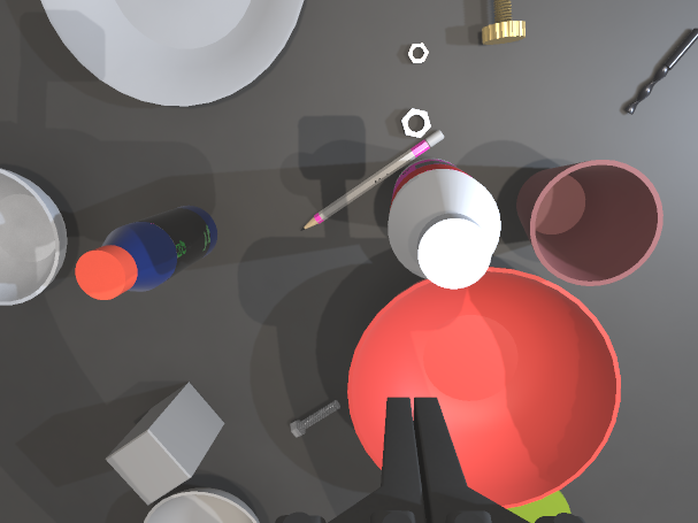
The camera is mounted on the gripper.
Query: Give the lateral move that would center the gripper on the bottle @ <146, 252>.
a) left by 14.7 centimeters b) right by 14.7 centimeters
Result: a) left by 14.7 centimeters
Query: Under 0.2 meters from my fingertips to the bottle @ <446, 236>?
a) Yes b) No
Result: a) Yes
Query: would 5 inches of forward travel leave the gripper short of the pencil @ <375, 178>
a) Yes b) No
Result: a) Yes
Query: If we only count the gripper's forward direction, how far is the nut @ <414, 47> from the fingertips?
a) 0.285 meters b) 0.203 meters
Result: a) 0.285 meters
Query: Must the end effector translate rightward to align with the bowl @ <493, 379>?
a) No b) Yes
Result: b) Yes
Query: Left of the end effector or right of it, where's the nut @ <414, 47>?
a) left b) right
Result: b) right
